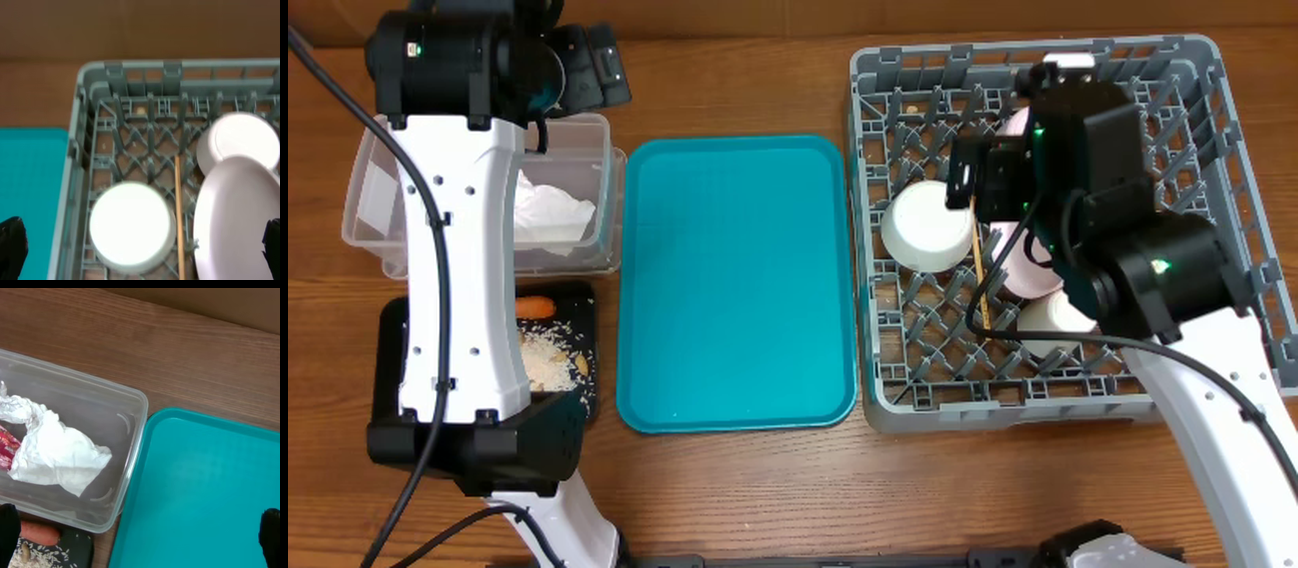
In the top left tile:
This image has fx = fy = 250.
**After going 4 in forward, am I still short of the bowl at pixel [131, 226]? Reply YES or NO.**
YES.

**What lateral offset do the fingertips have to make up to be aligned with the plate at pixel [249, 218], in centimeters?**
Best guess: 11.8 cm right.

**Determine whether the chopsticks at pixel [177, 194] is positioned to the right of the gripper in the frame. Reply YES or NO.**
YES.

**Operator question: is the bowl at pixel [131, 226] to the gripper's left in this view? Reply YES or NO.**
YES.

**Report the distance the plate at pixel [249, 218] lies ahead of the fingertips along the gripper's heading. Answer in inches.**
Something like 6.0 in.

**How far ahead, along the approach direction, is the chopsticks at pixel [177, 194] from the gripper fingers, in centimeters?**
About 24.9 cm.

